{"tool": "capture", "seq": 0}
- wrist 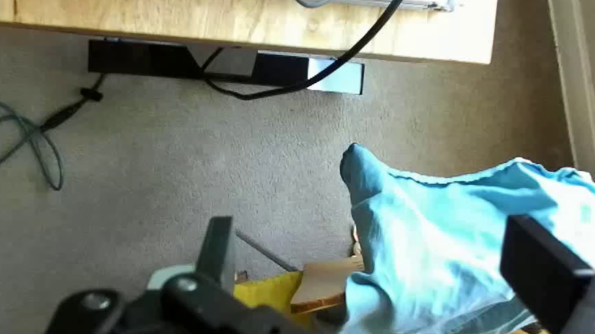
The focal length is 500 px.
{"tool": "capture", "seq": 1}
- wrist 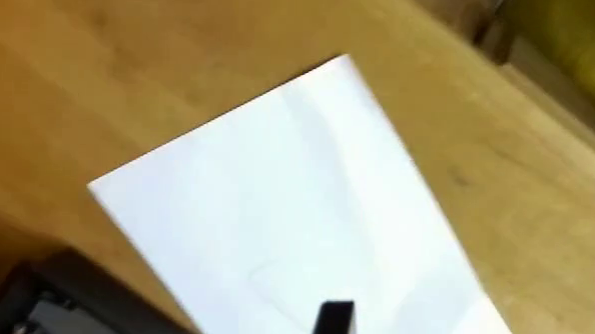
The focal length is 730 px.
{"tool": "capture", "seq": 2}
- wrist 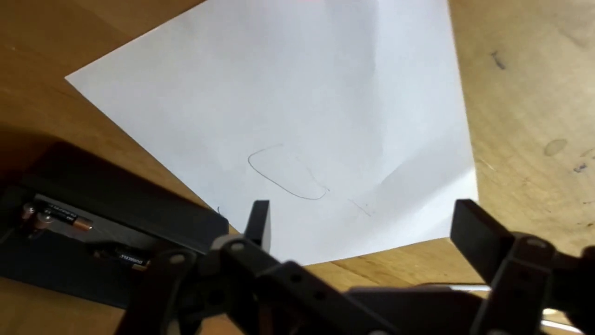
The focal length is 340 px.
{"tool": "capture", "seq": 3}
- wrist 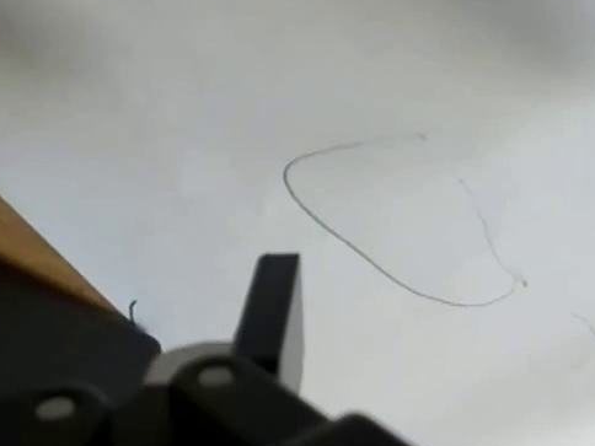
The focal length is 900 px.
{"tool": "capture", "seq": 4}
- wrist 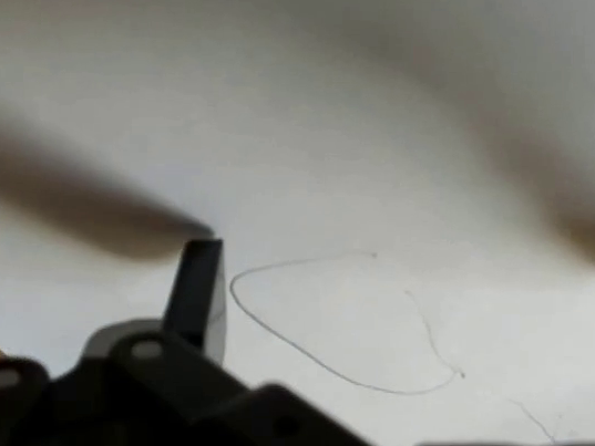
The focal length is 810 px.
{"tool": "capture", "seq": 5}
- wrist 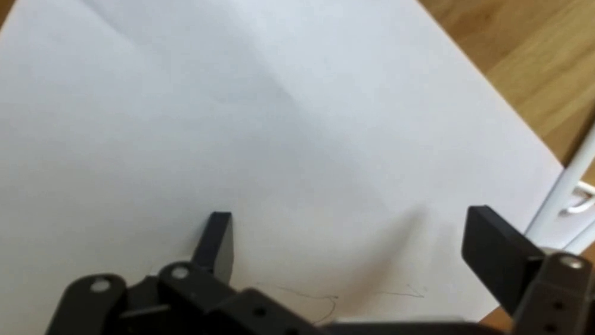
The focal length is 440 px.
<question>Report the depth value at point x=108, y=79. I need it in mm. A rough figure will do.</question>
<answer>116 millimetres</answer>
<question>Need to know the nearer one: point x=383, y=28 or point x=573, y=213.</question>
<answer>Point x=383, y=28</answer>
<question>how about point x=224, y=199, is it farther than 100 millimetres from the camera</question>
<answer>Yes</answer>
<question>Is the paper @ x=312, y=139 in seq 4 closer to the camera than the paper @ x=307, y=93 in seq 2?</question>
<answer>Yes</answer>
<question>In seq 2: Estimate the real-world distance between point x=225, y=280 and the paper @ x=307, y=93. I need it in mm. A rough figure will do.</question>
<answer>133 millimetres</answer>
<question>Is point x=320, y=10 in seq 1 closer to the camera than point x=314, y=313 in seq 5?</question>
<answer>No</answer>
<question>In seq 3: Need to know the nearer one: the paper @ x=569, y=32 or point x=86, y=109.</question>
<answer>The paper @ x=569, y=32</answer>
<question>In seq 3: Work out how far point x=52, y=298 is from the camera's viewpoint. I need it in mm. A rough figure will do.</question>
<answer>231 millimetres</answer>
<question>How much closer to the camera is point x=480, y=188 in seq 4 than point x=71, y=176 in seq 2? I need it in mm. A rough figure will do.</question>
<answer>85 millimetres</answer>
